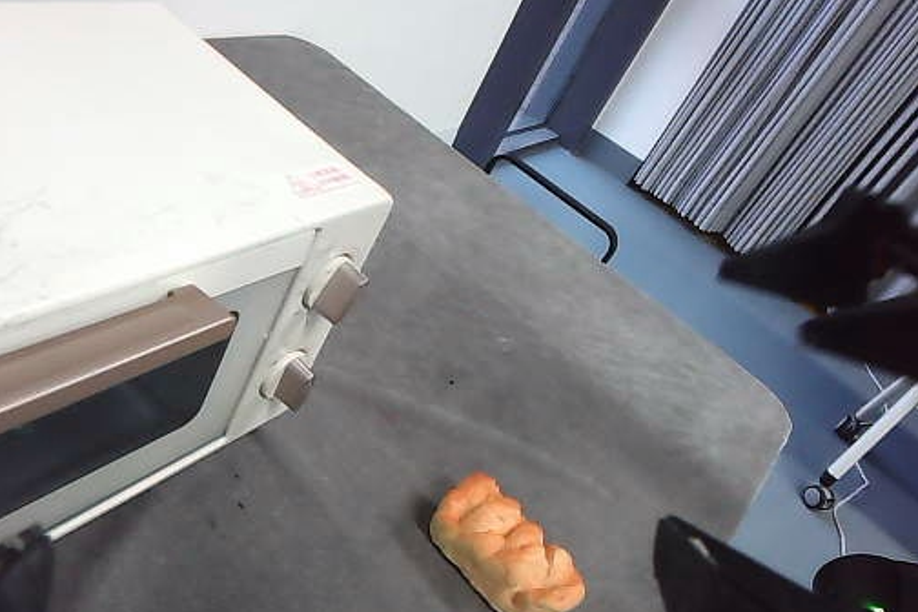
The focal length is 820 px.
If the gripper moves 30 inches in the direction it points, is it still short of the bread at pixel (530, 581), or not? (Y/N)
N.
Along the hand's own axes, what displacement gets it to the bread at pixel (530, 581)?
11 centimeters right, then 24 centimeters down, then 32 centimeters forward.
